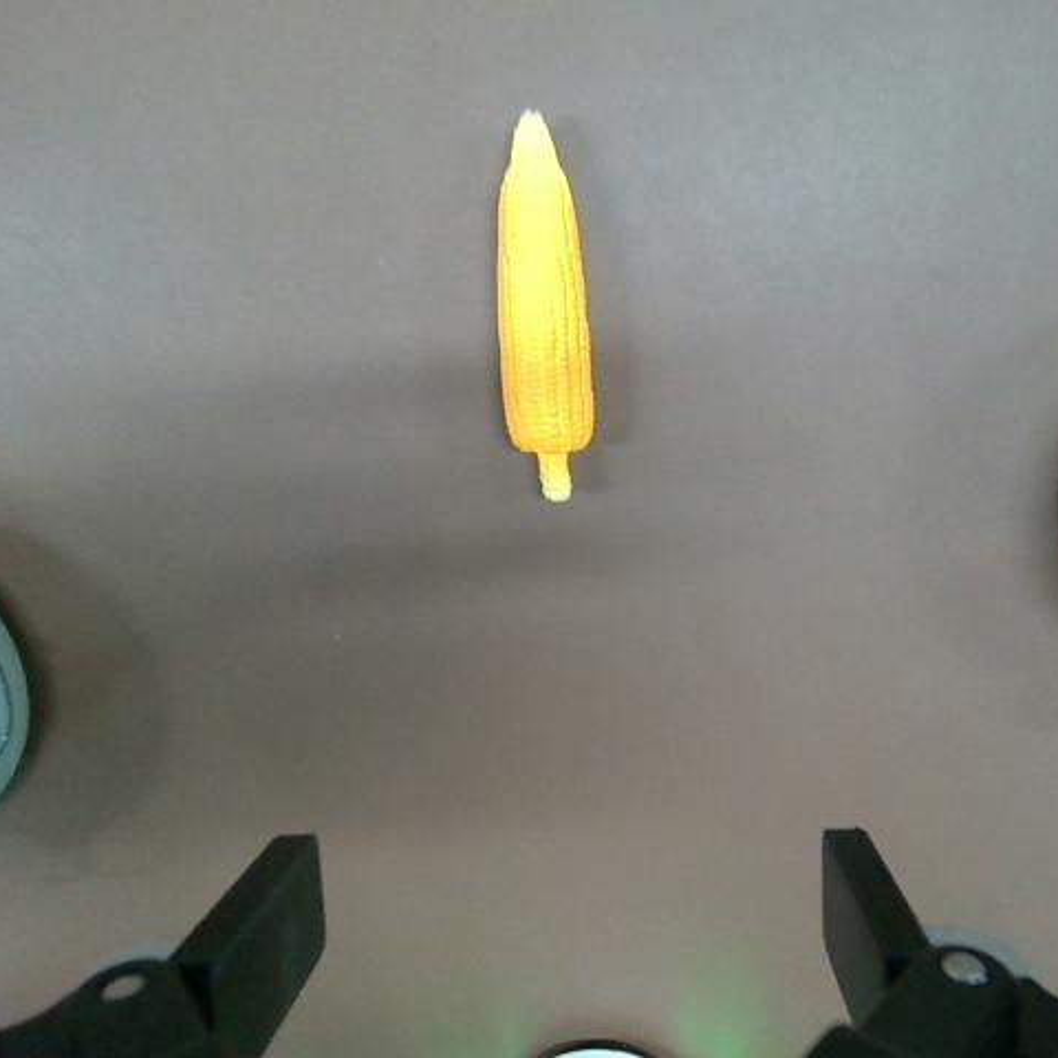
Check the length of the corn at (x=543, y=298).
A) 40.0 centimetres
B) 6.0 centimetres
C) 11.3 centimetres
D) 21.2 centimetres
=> D) 21.2 centimetres
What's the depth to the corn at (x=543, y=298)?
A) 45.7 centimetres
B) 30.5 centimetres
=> A) 45.7 centimetres
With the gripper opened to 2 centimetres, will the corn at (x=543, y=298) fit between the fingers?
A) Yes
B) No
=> B) No
